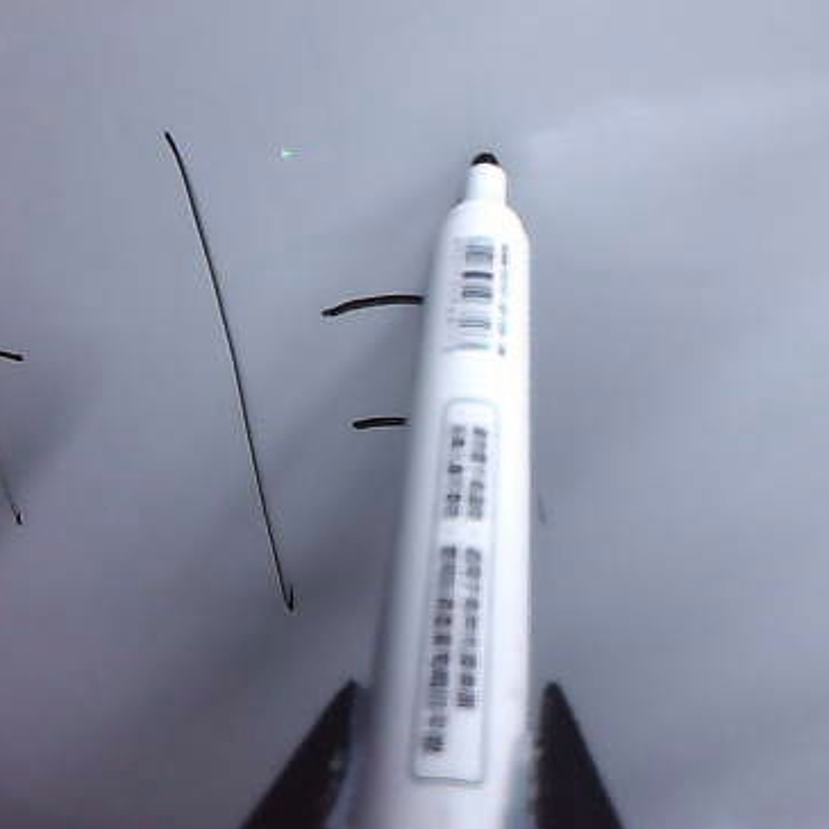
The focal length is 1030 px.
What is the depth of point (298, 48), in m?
0.185
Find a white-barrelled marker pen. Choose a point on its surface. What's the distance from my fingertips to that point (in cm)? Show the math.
Where the fingertips would meet: at (454, 705), depth: about 9.6 cm
White-barrelled marker pen: at (464, 489), depth: about 10.8 cm
Forward = object depth - fingertip depth = 10.8 - 9.6 = 1.2 cm
Right of the fingertips: about 0.0 cm
Down from the fingertips: about -1.8 cm
Distance = sqrt(forward^2 + right^2 + down^2) = sqrt(1.2^2 + 0.0^2 + (-1.8)^2) = 2.2 cm
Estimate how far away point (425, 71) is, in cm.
17.6
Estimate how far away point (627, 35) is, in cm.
15.9
